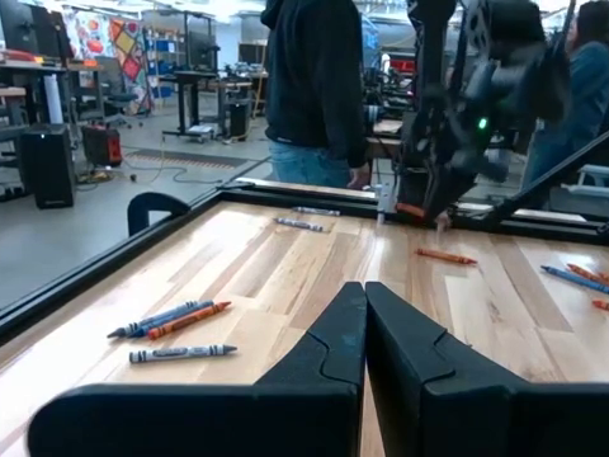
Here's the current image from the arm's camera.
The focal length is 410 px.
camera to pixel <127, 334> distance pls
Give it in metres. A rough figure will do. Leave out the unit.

0.40

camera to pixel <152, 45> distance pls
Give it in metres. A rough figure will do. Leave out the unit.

4.86

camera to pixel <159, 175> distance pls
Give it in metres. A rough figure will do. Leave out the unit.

4.51

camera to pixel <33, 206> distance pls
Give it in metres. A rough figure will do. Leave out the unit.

3.47

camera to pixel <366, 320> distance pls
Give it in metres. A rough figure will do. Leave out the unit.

0.08

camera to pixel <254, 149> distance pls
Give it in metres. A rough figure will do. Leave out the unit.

5.42

